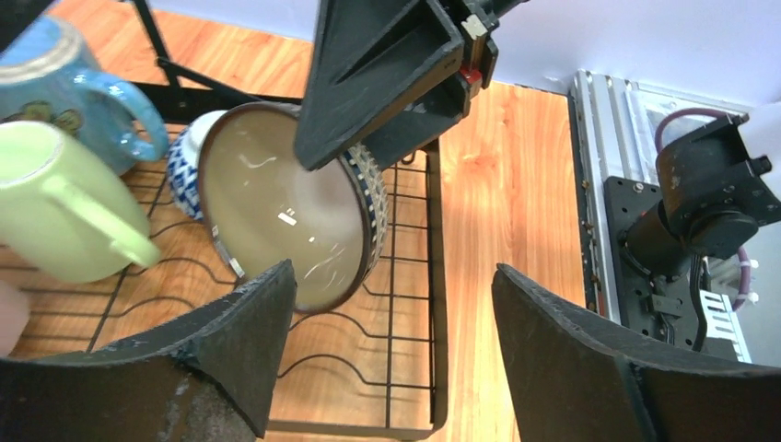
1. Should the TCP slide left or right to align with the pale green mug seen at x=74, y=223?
left
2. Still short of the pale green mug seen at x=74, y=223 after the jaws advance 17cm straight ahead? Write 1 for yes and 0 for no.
0
